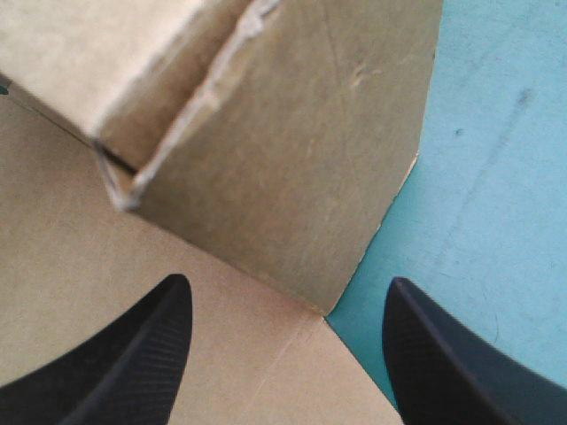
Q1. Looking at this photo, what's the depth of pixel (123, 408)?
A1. Roughly 7.5 cm from the viewpoint.

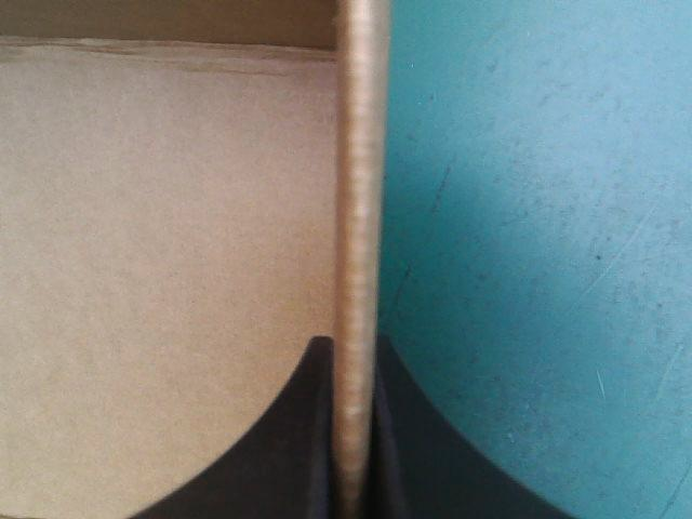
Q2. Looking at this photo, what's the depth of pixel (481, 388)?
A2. Roughly 25.8 cm from the viewpoint.

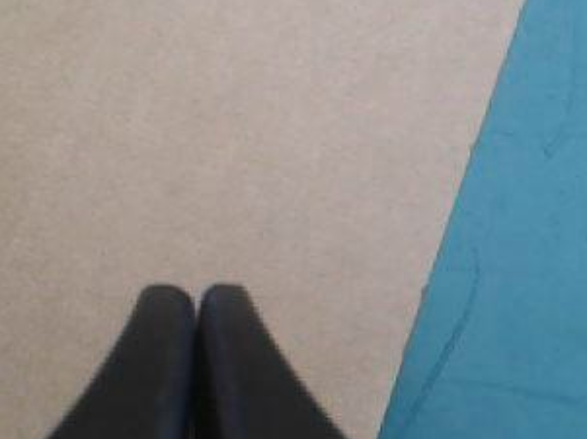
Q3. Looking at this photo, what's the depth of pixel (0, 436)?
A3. Roughly 23.8 cm from the viewpoint.

